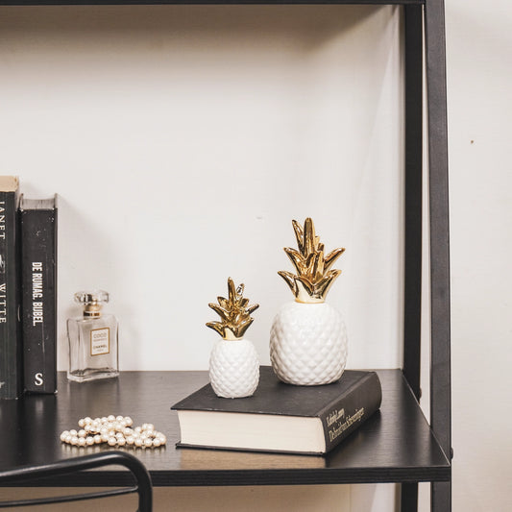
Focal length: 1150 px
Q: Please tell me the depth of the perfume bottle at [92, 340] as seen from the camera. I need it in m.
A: 1.42
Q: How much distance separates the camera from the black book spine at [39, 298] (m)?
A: 1.35
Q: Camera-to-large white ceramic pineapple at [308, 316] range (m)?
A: 1.27
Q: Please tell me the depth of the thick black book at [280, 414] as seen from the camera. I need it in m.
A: 1.17
